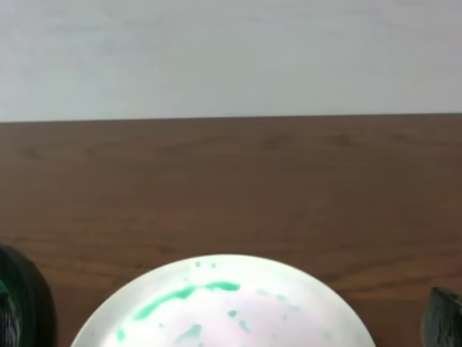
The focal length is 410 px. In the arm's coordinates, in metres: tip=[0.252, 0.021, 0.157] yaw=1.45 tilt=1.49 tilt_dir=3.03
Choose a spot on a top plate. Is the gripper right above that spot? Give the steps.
Top plate: pixel (222, 337)
Spot straight below the gripper: below the picture
Gap right in the picture ≈ -0.008 m
Gap up in the picture ≈ 0.122 m
Picture right, in the arm's axes = (cos(yaw), sin(yaw)) = (cos(1.45), sin(1.45)) = (0.121, 0.993)
Picture up, in the arm's axes = (-sin(yaw), cos(yaw)) = (-0.993, 0.121)
Move = gap right × picture right + gap up × picture up = -0.008 × (0.121, 0.993) + 0.122 × (-0.993, 0.121) = (-0.122, 0.007) m
New position = tip + move = (0.252, 0.021) + (-0.122, 0.007) = (0.130, 0.028) m
Distance to move = √((-0.122)² + 0.007²) = 0.122 m
Lined up (within 0.02 m)? 0.122 ≥ 0.02, so no
